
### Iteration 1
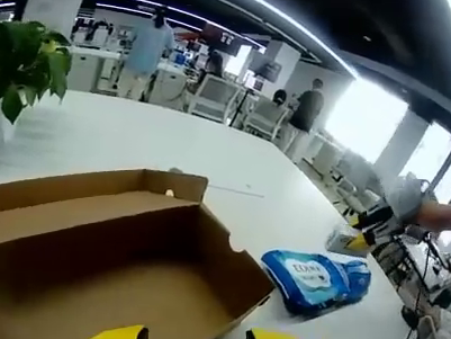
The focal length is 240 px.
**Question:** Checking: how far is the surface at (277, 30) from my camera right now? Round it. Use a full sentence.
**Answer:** From the viewpoint of this photo, the surface at (277, 30) is 182 in away.

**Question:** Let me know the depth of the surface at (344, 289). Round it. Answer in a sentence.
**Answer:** The camera's distance to the surface at (344, 289) comes out to 15 in.

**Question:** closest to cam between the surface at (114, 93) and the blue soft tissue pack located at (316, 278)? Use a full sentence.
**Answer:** Weighing the surface at (114, 93) against the blue soft tissue pack located at (316, 278) for camera distance, the nearer is the blue soft tissue pack located at (316, 278).

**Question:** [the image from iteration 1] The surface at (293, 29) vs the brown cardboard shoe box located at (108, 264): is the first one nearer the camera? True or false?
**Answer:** False

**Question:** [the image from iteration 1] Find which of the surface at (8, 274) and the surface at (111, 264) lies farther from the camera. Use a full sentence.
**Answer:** When the surface at (8, 274) and the surface at (111, 264) are compared by camera distance, the farther is the surface at (111, 264).


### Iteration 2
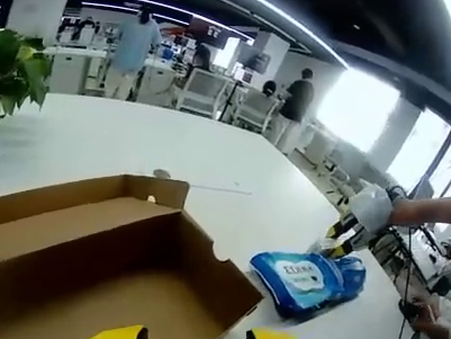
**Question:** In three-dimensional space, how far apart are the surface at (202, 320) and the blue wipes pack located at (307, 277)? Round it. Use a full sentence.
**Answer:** In the real scene, the surface at (202, 320) and the blue wipes pack located at (307, 277) are separated by 8 in, point to point.

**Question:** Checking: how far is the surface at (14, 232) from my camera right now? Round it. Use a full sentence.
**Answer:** Judging by eye, the surface at (14, 232) is 8 in from the camera.

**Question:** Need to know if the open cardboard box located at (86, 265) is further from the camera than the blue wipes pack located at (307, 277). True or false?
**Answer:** False

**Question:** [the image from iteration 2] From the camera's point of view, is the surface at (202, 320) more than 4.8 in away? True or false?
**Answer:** True

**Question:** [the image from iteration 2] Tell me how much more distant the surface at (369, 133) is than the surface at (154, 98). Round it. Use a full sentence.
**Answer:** The extra depth of the surface at (369, 133) over the surface at (154, 98) is 41 in.

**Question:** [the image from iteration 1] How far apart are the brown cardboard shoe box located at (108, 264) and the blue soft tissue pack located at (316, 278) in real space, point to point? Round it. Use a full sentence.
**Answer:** The actual distance between the brown cardboard shoe box located at (108, 264) and the blue soft tissue pack located at (316, 278) is close to 13 in.

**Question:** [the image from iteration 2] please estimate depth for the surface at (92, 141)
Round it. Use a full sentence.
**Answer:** The camera is separated from the surface at (92, 141) by 21 in.

